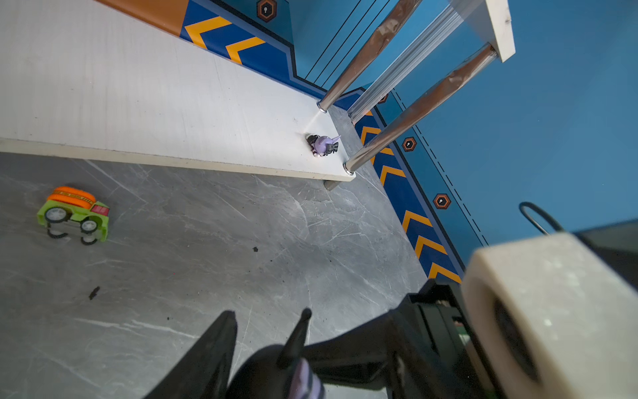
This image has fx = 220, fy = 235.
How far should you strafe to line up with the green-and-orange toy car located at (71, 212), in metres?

Approximately 0.207 metres left.

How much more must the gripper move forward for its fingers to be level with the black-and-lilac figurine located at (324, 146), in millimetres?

Something like 321 millimetres.

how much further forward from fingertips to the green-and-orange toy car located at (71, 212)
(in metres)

0.109 metres.

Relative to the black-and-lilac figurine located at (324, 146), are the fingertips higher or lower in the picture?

In the picture, the fingertips appear lower than the black-and-lilac figurine located at (324, 146).

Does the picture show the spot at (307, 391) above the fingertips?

No.

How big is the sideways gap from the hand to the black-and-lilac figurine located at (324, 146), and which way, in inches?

Best guess: 1.1 inches right.

